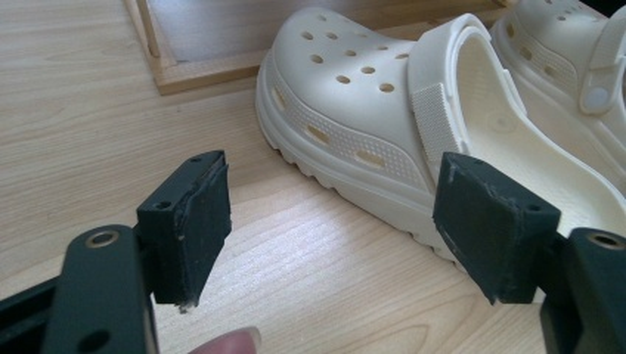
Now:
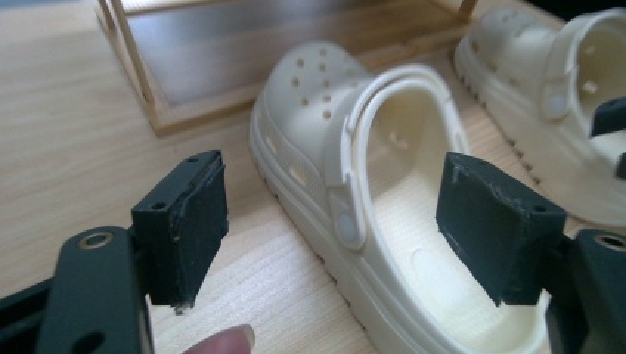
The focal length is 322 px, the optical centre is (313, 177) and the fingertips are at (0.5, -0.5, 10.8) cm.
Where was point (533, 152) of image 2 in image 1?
[566, 146]
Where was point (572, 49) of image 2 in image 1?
[624, 36]
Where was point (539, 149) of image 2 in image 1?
[572, 144]
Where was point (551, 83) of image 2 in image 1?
[594, 73]
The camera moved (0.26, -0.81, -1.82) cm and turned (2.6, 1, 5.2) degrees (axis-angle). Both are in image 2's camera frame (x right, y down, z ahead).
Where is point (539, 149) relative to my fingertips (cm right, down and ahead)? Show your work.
In image 1: (572, 144)
Lens distortion: small
With the camera's turn undone = (572, 144) rotated by (-2.6, -1, -5.2) degrees = (558, 136)
Disparity in x = 558 - 539 = 19 px
Pixels from centre = 558 - 313 = 245 px
Depth = (focal length × move right - pixels from centre × move ahead) / disparity = (322 × 0.26 - 245 × (-1.82)) / 19 = (83.72 - (-445.9)) / 19 = 529.62 / 19 = 27.9 cm
Right of the camera ≈ 19.9 cm
Down from the camera ≈ -2.4 cm
Offset = (right, down, depth) - fingertips = (19.9, -2.4, 27.9) - (0.5, -0.5, 10.8) = (19.4, -1.9, 17.1) cm
Between the fingers? no
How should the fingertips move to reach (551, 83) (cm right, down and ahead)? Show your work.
In image 1: (594, 73)
Lens distortion: small
With the camera's turn undone = (594, 73) rotated by (-2.6, -1, -5.2) degrees = (571, 66)
Disparity in x = 571 - 551 = 20 px
Pixels from centre = 571 - 313 = 258 px
Depth = (focal length × move right - pixels from centre × move ahead) / disparity = (322 × 0.26 - 258 × (-1.82)) / 20 = (83.72 - (-469.56)) / 20 = 553.28 / 20 = 27.7 cm
Right of the camera ≈ 20.8 cm
Down from the camera ≈ -8.2 cm
Offset = (right, down, depth) - fingertips = (20.8, -8.2, 27.7) - (0.5, -0.5, 10.8) = (20.3, -7.7, 16.9) cm
Between the fingers? no
